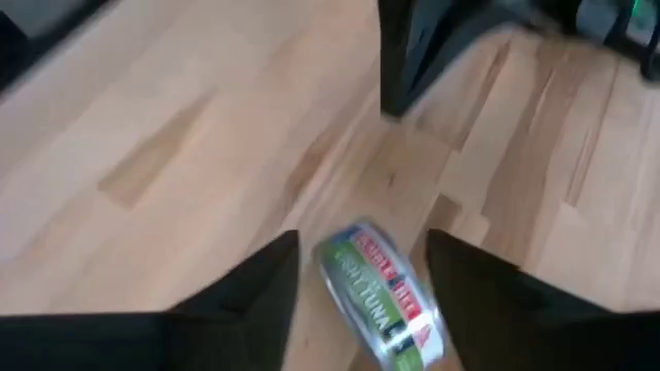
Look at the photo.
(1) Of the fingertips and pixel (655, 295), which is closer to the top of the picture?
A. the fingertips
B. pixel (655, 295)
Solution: A
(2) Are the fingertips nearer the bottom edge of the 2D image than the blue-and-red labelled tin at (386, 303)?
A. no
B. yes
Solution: A
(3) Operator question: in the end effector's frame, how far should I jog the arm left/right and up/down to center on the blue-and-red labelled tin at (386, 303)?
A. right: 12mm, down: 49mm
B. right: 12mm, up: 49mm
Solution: A
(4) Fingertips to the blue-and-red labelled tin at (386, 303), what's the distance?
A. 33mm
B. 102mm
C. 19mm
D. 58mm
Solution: D
